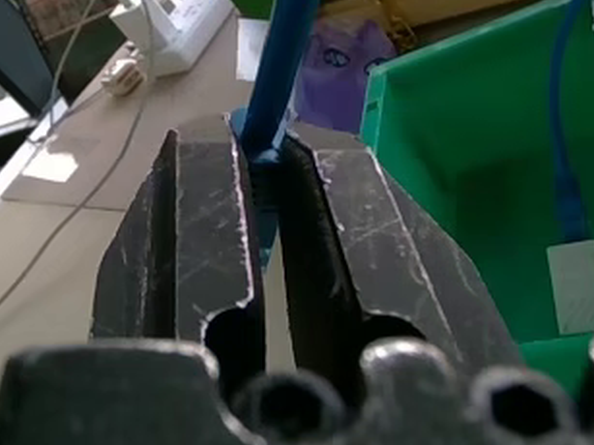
Which object, the spot at pixel 300,171 or the spot at pixel 591,213, has more distance to the camera?

The spot at pixel 591,213.

Tell me if the spot at pixel 360,349 is beyond 15 centimeters from the camera.

No.

From the camera, how far is the spot at pixel 254,148? (in cm)

10 centimeters.

I want to know how far the spot at pixel 188,285 is from the camera. (in cm)

7 centimeters.

How far does the camera sit from the spot at pixel 329,49? (in cm)

54 centimeters.

